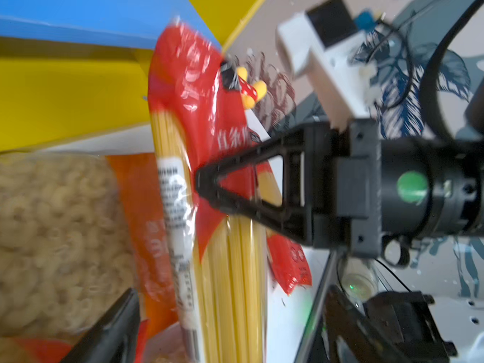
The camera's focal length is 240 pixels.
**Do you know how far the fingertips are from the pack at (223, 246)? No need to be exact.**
0.07 m

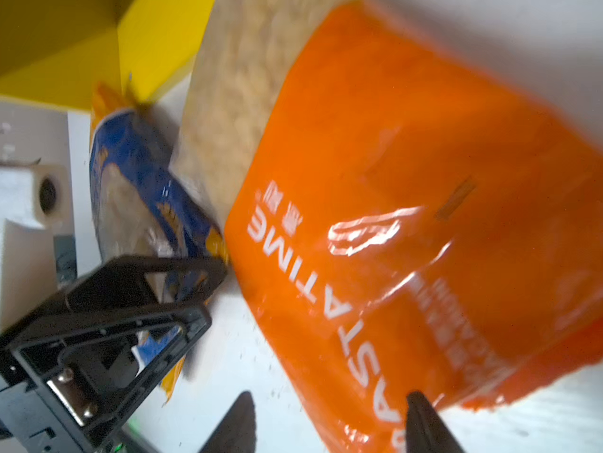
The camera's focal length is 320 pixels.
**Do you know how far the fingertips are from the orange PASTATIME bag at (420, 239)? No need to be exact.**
0.06 m

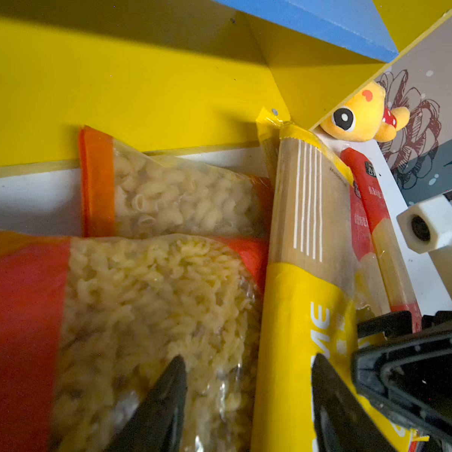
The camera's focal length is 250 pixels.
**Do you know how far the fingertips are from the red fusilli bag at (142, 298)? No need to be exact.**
0.05 m

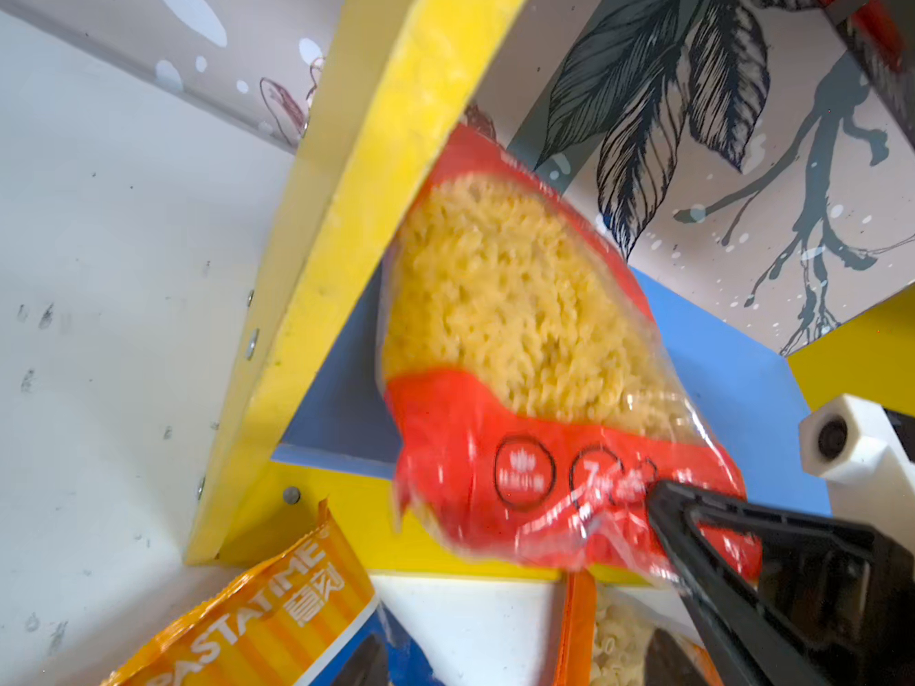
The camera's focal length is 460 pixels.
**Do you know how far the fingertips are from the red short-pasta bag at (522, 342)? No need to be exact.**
0.09 m

